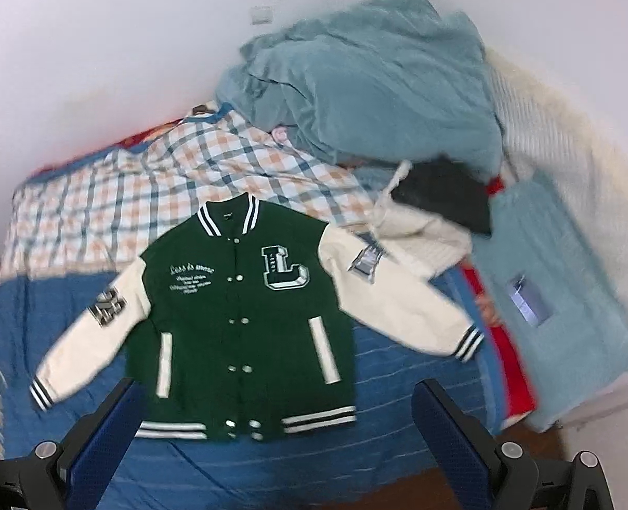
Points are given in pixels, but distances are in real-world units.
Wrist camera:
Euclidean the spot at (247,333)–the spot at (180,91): 1.121 m
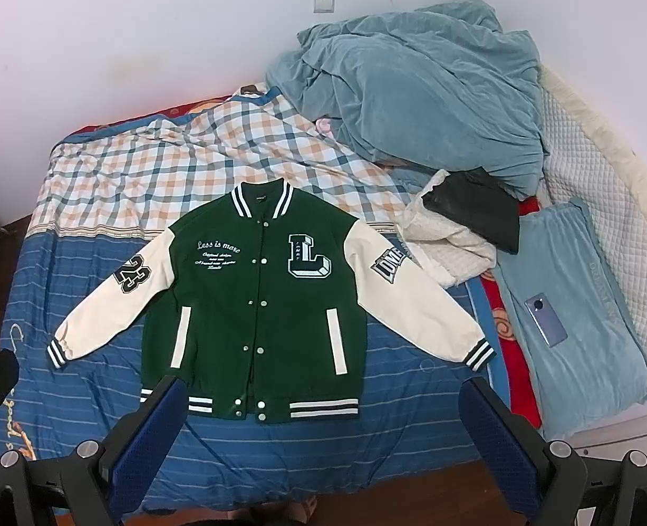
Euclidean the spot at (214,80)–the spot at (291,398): 1.338 m
